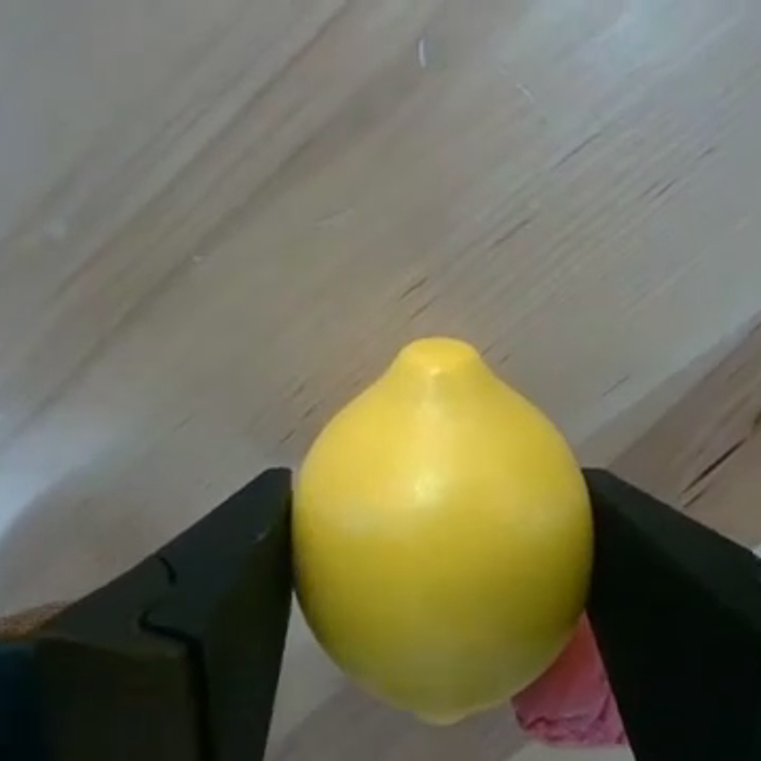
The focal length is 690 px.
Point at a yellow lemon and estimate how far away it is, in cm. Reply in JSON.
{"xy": [442, 527], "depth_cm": 8.4}
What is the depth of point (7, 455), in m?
0.112
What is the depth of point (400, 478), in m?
0.086
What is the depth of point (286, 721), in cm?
13.9
